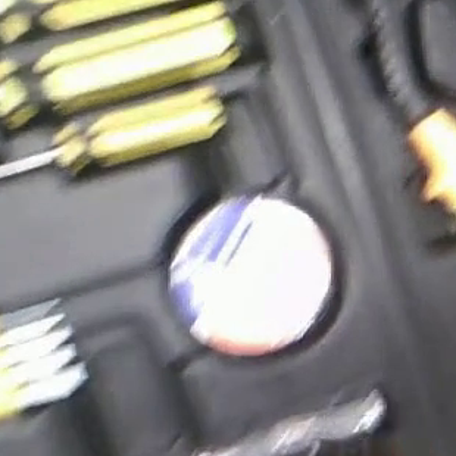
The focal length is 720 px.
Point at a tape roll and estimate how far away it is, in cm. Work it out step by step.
Position in the image: (252, 271)
Edge pixels: (169, 277), (333, 277)
Size in pixels = 333 - 169 = 164 px
Actual size ≈ 5.5 cm
Depth = focal length × actual size / size in pixels = 720 × 5.5 / 164 = 24.1 cm
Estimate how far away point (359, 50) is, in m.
0.24
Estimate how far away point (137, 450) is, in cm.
25.5
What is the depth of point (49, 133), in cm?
24.1
